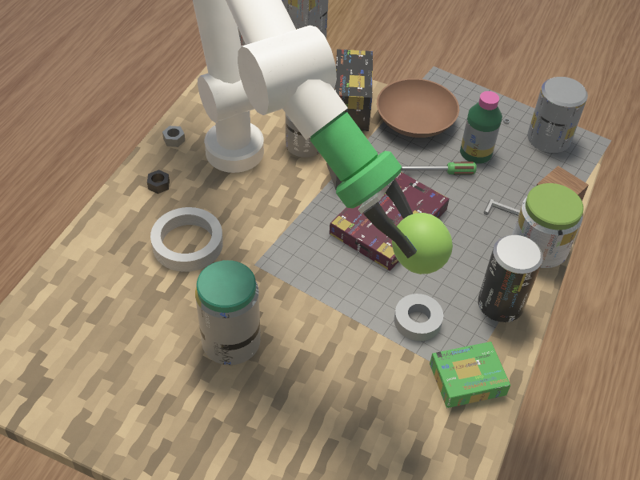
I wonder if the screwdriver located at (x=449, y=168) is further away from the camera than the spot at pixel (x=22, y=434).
yes
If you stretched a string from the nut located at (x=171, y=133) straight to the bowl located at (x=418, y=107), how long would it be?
Best guess: 0.43 metres.
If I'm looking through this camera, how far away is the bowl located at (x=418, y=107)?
Roughly 1.46 metres from the viewpoint.
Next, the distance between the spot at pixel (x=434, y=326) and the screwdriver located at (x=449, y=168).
Somewhere around 0.31 metres.
